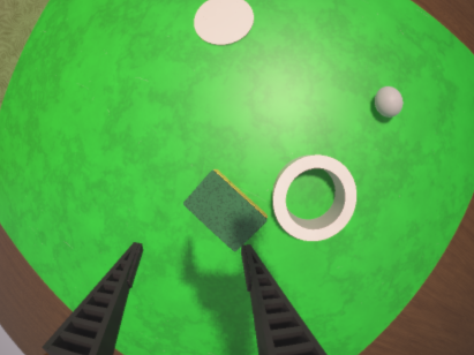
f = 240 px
- Quick one: fingertip distance to the coaster at (224, 20)?
- 32.9 centimeters
- What planar move lines the claw up with the ball at (389, 102), no forward motion?
- Right: 24.7 centimeters, up: 10.5 centimeters
- What is the forward (approach-axis) distance from the jaw tips to the ball at (389, 102)?
- 11.8 centimeters
- Tell me how the hand must move, in its own frame, to be at the point at (351, 39).
- Right: 23.0 centimeters, up: 18.9 centimeters, forward: 19.7 centimeters
- left or right for the sponge at (225, 210)
- Right
- Should the hand be moved left or right to match up with the roll of tape at (332, 214)?
- Right
- Right or left: which way to slide the gripper toward the point at (181, 122)?
- Left
- Question for the scene: gripper goes 10 centimeters ahead in its facing direction — is the point at (143, 187) still beyond it?
- Yes
